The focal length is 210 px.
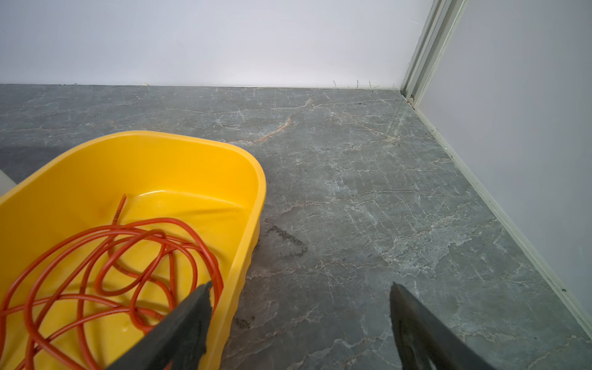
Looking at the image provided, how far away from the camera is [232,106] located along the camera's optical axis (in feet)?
1.115

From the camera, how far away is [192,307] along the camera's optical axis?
8.5 cm

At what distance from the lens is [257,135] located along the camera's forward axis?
0.293m

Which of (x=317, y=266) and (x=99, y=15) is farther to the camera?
(x=99, y=15)

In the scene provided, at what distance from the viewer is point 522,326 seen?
16.0 cm

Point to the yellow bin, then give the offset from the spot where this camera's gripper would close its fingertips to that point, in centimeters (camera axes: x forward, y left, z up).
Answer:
(179, 137), offset (8.5, 10.3, 8.3)

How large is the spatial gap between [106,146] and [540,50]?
45.3 centimetres

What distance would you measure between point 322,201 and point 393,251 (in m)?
0.081

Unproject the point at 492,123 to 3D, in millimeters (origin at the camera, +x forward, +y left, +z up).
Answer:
(291, -271, 72)

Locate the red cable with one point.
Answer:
(141, 224)

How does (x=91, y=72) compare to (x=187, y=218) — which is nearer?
(x=187, y=218)

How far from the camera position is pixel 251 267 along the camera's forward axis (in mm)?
177

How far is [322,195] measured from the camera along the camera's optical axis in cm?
23.1

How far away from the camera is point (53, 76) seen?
1.256 ft

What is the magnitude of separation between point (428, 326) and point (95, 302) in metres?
0.202

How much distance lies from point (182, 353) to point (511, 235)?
0.293 metres

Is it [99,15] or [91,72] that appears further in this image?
[91,72]

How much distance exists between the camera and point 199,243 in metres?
0.171

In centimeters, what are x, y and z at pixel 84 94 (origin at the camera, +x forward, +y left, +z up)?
(34.1, 35.4, 12.9)
